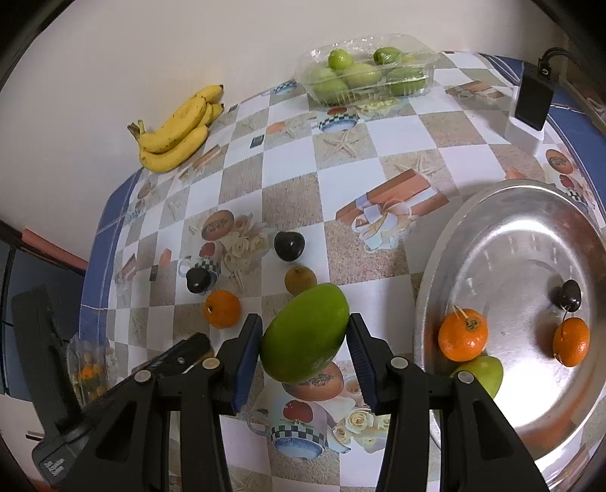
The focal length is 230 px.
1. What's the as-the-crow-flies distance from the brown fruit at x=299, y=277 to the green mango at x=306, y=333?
8.3 centimeters
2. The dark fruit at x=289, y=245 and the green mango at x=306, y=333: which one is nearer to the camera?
the green mango
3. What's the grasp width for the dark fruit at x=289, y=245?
2.6 centimeters
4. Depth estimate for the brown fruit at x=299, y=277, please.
18.1 centimeters
